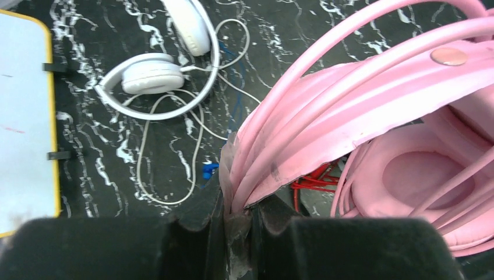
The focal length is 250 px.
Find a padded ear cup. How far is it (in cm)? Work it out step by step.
Location: (189, 23)
Edge pixels: (177, 30), (201, 17)
Size in the image = √((201 − 177)² + (30 − 17)²) = 27 px
True size ≈ 3.7 cm
Depth = focal length × true size ÷ size in the image = 250 × 3.7 ÷ 27 = 34.3 cm
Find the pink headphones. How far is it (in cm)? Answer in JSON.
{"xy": [422, 69], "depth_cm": 8.6}
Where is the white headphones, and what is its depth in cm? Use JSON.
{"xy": [150, 75], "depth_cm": 35.1}
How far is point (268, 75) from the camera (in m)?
0.402
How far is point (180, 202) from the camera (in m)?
0.422
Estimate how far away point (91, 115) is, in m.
0.443
